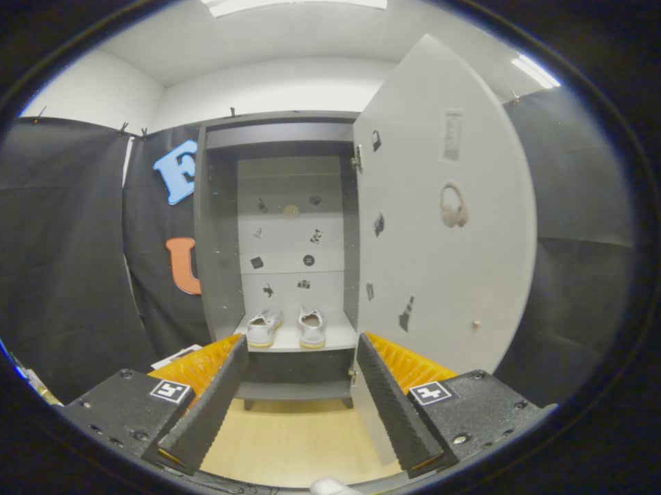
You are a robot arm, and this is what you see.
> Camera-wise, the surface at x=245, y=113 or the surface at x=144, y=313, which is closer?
the surface at x=144, y=313
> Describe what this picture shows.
A gripper with two black and orange fingers faces an open grey cabinet with a pair of light-coloured shoes on a shelf, with dark curtains and large colored letters around it.
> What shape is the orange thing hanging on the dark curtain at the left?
It is shaped like the letter U.
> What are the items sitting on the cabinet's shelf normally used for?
Wearing on the feet
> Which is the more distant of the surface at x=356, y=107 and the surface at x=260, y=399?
the surface at x=356, y=107
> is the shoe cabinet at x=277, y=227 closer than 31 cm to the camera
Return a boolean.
false
